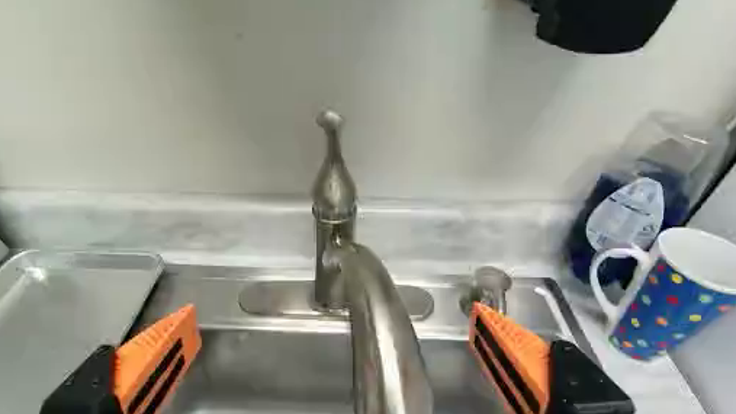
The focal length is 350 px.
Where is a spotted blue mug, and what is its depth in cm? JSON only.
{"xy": [693, 276], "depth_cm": 31.4}
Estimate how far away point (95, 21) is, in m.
0.35
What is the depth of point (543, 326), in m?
0.44
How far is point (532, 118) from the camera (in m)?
0.40
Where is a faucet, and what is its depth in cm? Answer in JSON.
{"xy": [394, 400], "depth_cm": 20.1}
